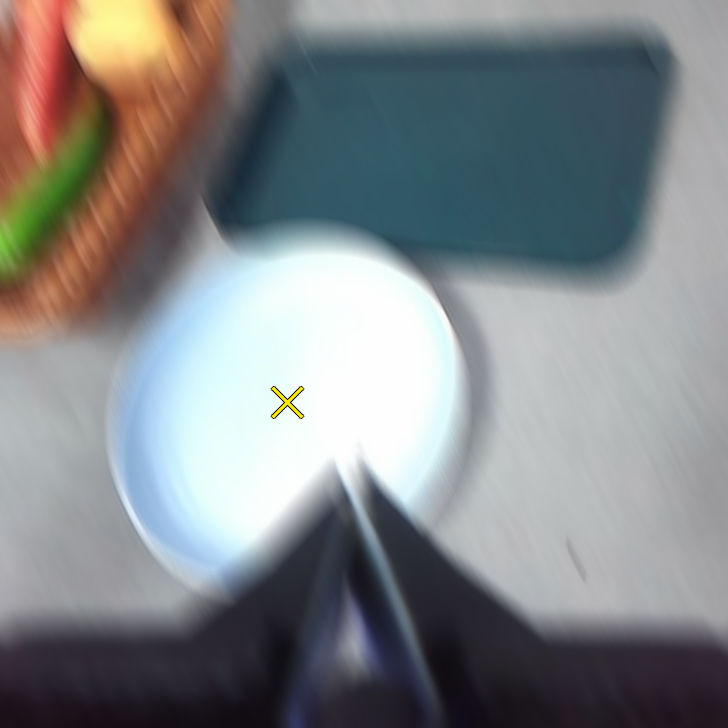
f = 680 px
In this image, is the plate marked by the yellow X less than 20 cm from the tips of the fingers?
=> No
